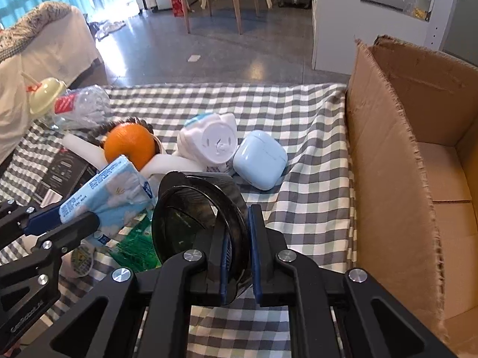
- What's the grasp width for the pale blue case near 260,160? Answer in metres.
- Looks like 0.049 m.
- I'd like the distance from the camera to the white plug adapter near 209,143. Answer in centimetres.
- The depth is 19.2 cm.
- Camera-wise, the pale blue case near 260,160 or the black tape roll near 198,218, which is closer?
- Looks like the black tape roll.
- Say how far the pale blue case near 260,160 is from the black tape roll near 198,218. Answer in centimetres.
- It comes to 10.2 cm.
